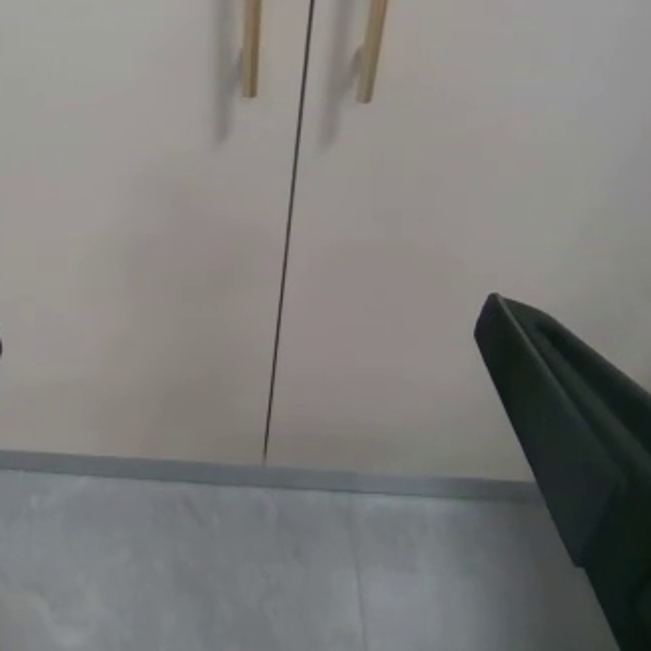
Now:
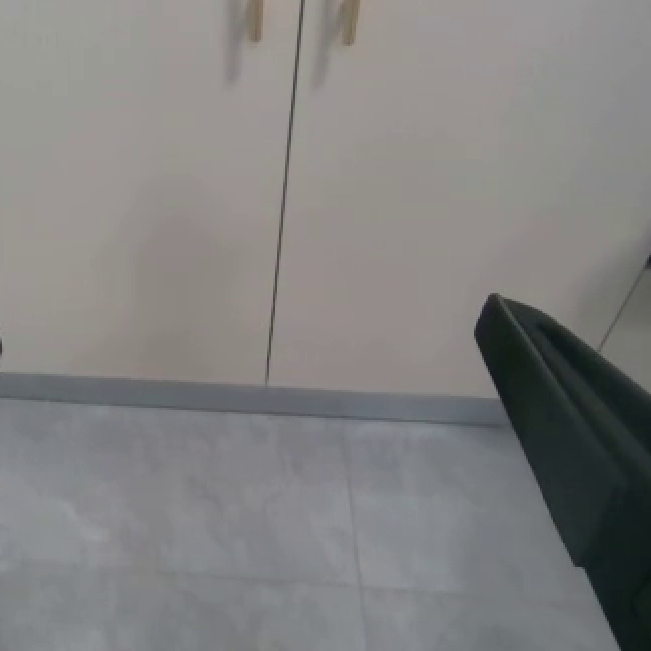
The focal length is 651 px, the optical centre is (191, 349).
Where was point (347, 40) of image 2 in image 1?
[362, 98]
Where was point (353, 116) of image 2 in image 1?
[368, 181]
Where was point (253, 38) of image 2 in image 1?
[248, 94]
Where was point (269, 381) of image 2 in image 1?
[269, 459]
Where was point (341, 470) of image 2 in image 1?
[349, 557]
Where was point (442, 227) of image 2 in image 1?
[471, 304]
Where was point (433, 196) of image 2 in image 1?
[460, 269]
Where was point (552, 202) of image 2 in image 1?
[601, 277]
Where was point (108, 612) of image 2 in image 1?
out of view
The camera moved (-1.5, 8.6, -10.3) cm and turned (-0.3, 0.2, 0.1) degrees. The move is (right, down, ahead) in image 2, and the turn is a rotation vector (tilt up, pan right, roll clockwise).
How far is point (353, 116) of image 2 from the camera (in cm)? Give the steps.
Match in image 1: (368, 181)
Lens distortion: small
With the camera's turn undone = (368, 181) rotated by (0.3, -0.2, -0.1) degrees = (366, 177)
Disparity in y = 177 − 116 = 61 px
Pixels from centre = 177 − 349 = -172 px
Depth = (focal length × move down − pixels from centre × move ahead) ÷ disparity = (651 × 8.6 − (-172) × (-10.3)) ÷ 61 = (5598.6 − 1771.6) ÷ 61 = 3827 ÷ 61 = 62.7 cm
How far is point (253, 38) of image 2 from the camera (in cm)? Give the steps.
Match in image 1: (248, 94)
Lens distortion: small
With the camera's turn undone = (248, 94) rotated by (0.3, -0.2, -0.1) degrees = (245, 90)
Disparity in y = 90 − 38 = 52 px
Pixels from centre = 90 − 349 = -259 px
Depth = (focal length × move down − pixels from centre × move ahead) ÷ disparity = (651 × 8.6 − (-259) × (-10.3)) ÷ 52 = (5598.6 − 2667.7) ÷ 52 = 2930.9 ÷ 52 = 56.4 cm
